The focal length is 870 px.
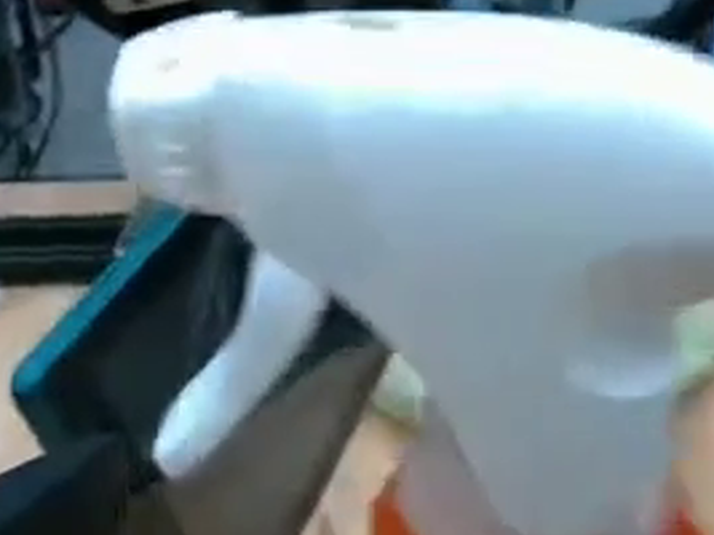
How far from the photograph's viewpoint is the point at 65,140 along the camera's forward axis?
2999mm

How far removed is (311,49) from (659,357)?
0.06 m

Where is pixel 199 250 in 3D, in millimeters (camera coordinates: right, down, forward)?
(-37, -4, 207)

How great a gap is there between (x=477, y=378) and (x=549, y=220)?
0.074 feet

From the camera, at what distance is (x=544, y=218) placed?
0.314 feet

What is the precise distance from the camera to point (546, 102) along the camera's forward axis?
9.3cm

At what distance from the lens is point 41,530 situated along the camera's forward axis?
0.08m

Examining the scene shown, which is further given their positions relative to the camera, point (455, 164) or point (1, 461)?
point (1, 461)

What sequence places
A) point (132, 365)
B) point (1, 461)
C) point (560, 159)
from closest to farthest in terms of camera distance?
point (560, 159)
point (132, 365)
point (1, 461)

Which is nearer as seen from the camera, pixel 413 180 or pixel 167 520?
pixel 413 180

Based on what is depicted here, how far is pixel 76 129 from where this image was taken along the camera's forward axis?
10.010 ft

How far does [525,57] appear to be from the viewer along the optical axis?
0.10 meters

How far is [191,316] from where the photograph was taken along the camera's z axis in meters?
0.20

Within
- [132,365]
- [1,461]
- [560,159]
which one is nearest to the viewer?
[560,159]

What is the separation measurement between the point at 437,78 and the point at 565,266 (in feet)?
0.08

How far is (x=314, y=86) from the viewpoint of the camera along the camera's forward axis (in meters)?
0.10

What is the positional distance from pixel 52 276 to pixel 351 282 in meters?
0.53

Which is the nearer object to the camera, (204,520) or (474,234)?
(474,234)

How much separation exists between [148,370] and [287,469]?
6.9 centimetres

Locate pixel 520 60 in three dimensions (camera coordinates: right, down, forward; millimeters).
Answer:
(18, -22, 95)

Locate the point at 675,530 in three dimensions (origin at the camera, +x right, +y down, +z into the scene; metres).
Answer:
(0.047, 0.039, 0.123)

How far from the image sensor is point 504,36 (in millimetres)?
98
